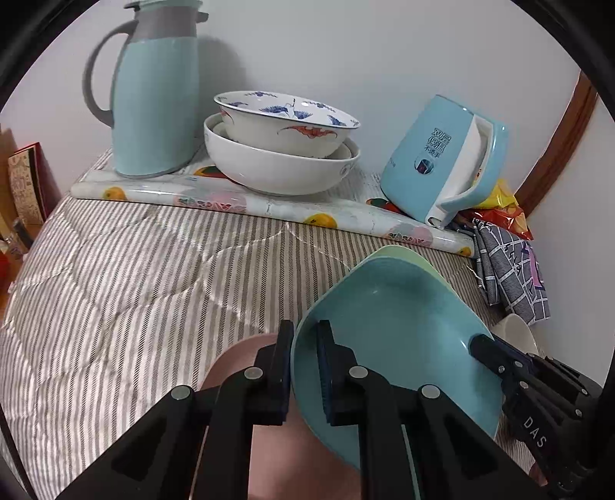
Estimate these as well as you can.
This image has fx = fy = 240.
- How far back from the lens is the spot at x=267, y=224? (in m) Return JSON.
- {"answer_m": 0.251}
- Report the depth value at the spot at x=300, y=226. (in m) Return JSON.
- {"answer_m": 0.262}
- What depth does the camera see the spot at x=343, y=220 at? (in m) Return JSON.
- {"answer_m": 0.260}
- Is the spot at x=380, y=144 nearer to the camera than the spot at x=196, y=414, or the other way round? Return JSON.
- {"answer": "spot at x=196, y=414"}
- When you look at this picture and think about how far things are from the camera, which would you say is nearer, the spot at x=398, y=191 or the spot at x=278, y=274? Return JSON.
- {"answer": "spot at x=278, y=274"}
- Give me the direct distance from the spot at x=278, y=274 to the spot at x=343, y=220. (in m) Return JSON.
- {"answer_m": 0.099}
- Could you tell me how far apart the spot at x=300, y=226 and the spot at x=267, y=224 really are? (in m) Return JSON.
- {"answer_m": 0.036}
